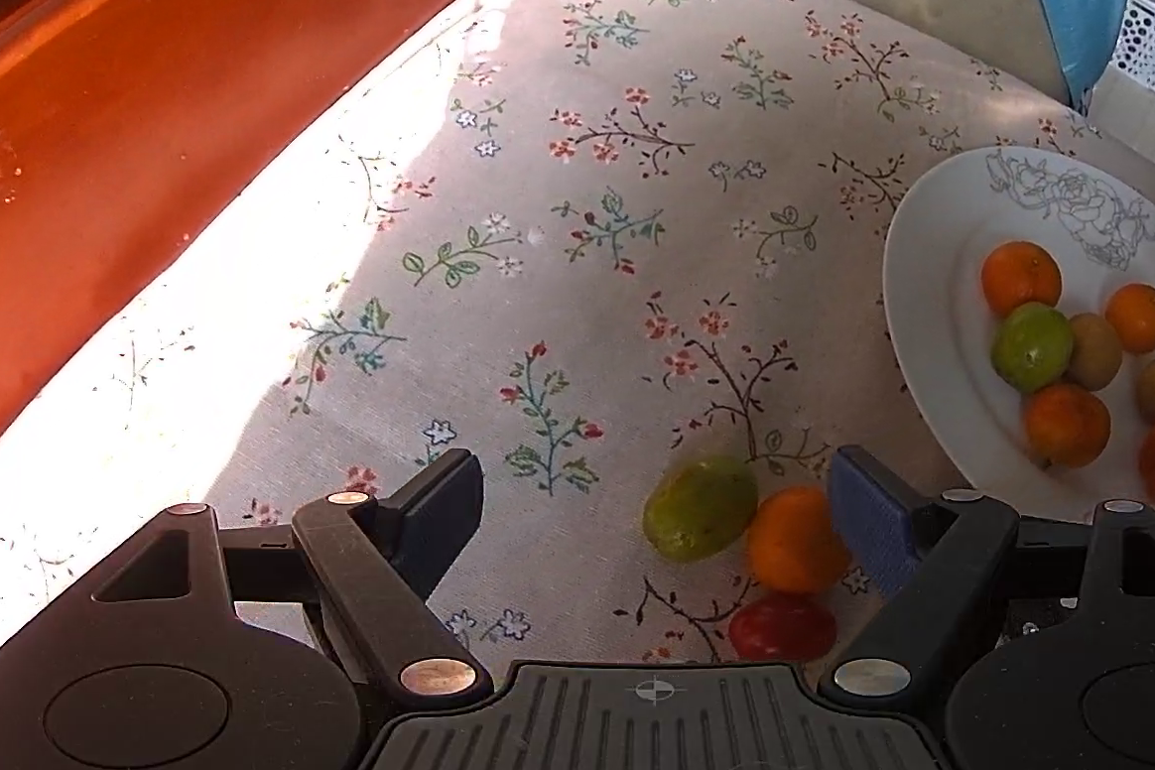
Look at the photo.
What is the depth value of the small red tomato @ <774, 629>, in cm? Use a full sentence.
The small red tomato @ <774, 629> sits 18.3 centimetres from the camera.
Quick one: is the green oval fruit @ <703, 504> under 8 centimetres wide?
Yes.
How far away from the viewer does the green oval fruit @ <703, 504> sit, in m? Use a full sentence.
In this image, the depth of the green oval fruit @ <703, 504> is roughly 0.198 metres.
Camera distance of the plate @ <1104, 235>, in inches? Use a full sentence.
The z-distance from the camera to the plate @ <1104, 235> is 11.9 inches.
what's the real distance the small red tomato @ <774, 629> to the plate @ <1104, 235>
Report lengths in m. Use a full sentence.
The real-world distance between the small red tomato @ <774, 629> and the plate @ <1104, 235> is approximately 0.244 metres.
